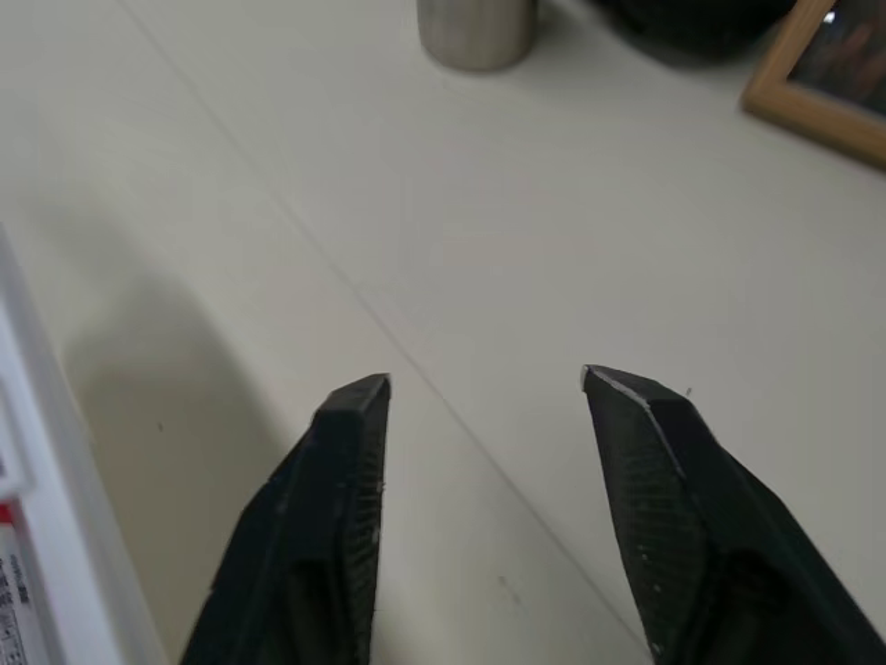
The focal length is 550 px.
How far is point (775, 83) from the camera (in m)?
0.295
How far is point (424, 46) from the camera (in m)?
0.330
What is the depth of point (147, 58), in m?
0.327
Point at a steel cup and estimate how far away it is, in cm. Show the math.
Pixel: (476, 29)
Opposite edges: (420, 36), (535, 36)
Apparent size = 535 - 420 = 115 px
Physical size ≈ 6.8 cm
Distance = focal length * physical size / apparent size = 550 * 6.8 / 115 = 32.5 cm
